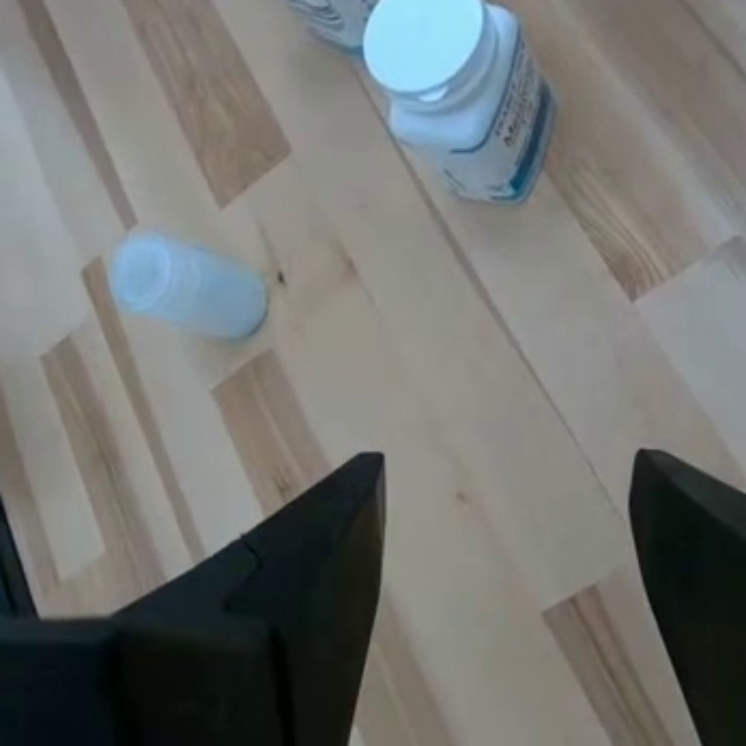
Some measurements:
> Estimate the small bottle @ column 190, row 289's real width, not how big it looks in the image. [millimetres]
34 millimetres
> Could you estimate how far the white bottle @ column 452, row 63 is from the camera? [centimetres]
20.4 centimetres
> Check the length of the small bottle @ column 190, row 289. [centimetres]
6.6 centimetres
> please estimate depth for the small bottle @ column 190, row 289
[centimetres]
27.3 centimetres
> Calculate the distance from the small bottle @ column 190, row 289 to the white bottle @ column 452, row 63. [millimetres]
136 millimetres
